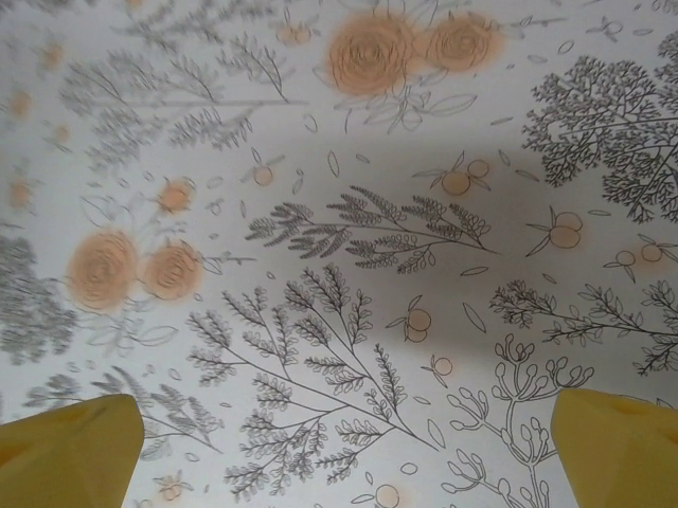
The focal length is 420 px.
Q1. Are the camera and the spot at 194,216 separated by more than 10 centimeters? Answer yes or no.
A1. Yes.

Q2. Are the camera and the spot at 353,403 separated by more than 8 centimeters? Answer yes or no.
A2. Yes.

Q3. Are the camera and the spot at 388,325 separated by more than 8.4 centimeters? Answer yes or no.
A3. Yes.

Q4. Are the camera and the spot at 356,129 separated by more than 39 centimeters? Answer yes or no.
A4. No.

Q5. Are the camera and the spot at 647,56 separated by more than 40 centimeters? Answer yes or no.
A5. No.

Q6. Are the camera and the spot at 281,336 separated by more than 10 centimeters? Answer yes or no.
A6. Yes.

